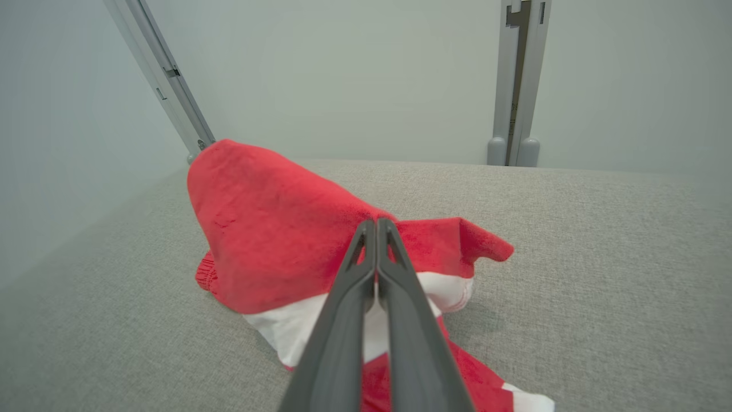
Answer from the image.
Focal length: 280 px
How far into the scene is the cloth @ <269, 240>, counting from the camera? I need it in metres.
around 0.14 m
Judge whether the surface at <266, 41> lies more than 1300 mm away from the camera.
no
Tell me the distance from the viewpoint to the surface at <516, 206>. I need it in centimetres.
around 27 cm
